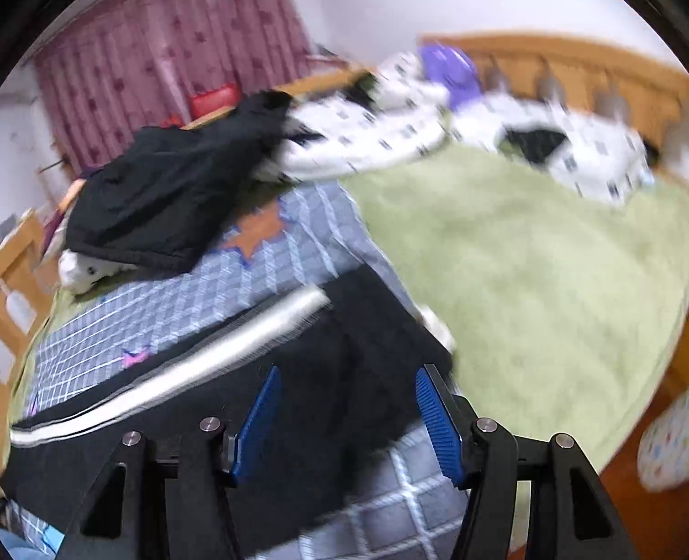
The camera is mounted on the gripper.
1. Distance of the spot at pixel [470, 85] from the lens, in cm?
83.3 cm
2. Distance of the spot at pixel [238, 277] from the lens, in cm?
42.7 cm
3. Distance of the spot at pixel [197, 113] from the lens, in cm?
165.1 cm
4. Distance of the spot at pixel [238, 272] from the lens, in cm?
43.7 cm
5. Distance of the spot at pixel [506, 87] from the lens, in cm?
77.0 cm
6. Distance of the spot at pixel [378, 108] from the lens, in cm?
80.2 cm
